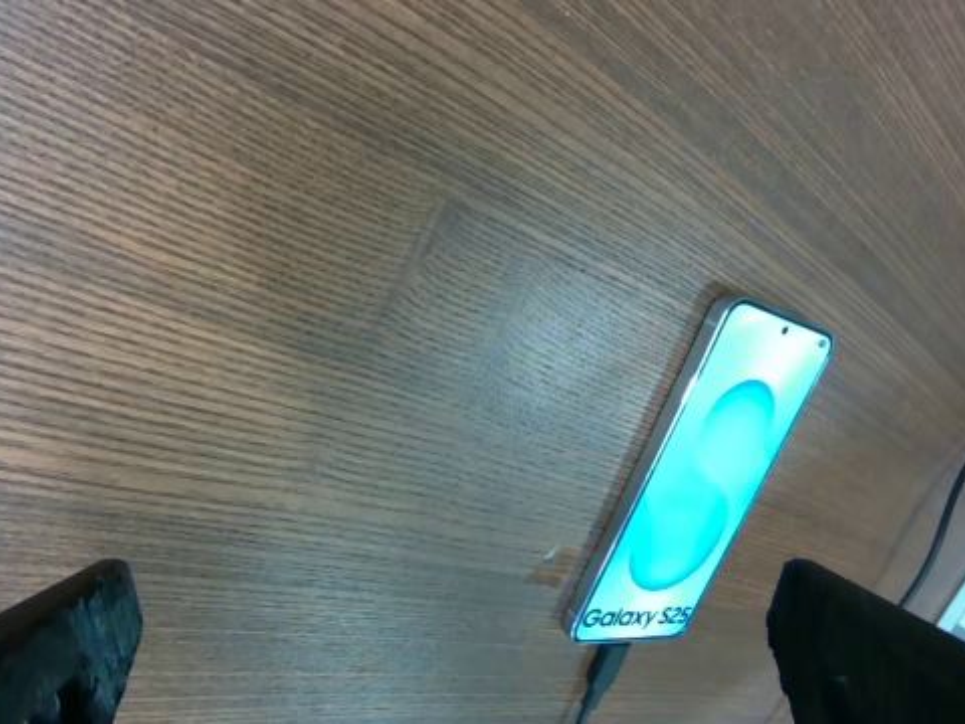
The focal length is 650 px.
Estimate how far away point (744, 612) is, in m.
0.325
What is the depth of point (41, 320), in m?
0.132
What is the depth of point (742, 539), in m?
0.297
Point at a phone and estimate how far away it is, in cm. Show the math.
Pixel: (760, 352)
Edge pixels: (622, 640), (779, 314)
Span in pixels = sqrt((779 - 622)^2 + (640 - 314)^2) = 362 px
Actual span ≈ 14.3 cm
Distance from the camera = focal length * actual span / span in pixels = 650 * 14.3 / 362 = 25.7 cm
